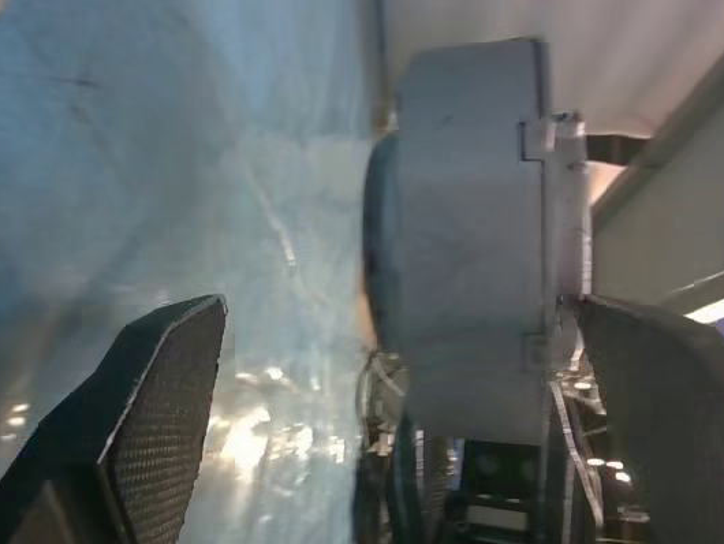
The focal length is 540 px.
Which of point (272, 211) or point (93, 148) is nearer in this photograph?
point (93, 148)

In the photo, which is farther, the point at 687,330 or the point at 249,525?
the point at 249,525

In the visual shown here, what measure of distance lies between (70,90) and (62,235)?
0.089ft

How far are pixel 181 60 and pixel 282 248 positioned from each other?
0.424 feet

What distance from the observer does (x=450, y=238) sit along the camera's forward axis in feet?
0.319

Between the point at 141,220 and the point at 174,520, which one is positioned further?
the point at 141,220

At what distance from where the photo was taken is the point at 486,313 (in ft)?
0.317

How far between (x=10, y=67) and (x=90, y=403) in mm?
59

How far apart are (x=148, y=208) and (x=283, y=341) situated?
0.153m

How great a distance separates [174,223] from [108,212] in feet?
0.103

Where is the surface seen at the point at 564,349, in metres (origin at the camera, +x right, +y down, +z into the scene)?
(0.036, 0.014, 0.096)

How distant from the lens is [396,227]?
0.333 ft

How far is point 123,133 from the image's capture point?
118 millimetres

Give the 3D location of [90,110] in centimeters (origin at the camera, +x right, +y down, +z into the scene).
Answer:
(-5.4, -3.2, 10.6)

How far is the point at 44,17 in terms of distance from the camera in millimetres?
92

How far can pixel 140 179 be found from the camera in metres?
0.126

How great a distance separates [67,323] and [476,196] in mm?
81

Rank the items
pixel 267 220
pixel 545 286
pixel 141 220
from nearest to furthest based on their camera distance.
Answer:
pixel 545 286
pixel 141 220
pixel 267 220

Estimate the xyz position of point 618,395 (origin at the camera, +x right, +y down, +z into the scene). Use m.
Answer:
(0.041, 0.020, 0.087)

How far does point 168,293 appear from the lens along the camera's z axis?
145 mm

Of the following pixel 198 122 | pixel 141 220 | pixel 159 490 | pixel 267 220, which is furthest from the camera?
pixel 267 220

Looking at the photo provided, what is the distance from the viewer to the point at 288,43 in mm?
252

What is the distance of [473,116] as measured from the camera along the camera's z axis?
10.1cm
